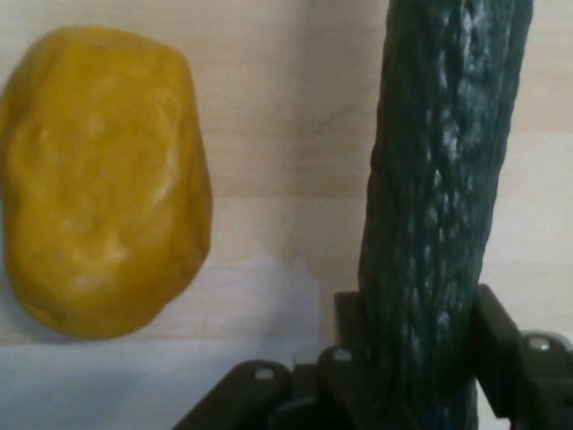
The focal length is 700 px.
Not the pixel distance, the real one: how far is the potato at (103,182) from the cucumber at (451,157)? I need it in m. 0.091 m.
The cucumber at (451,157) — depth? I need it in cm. 15.3 cm.
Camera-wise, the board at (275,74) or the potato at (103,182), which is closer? The potato.
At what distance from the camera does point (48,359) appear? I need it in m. 0.227 m.
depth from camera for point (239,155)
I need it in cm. 24.4 cm.
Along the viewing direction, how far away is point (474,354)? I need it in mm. 162 mm.
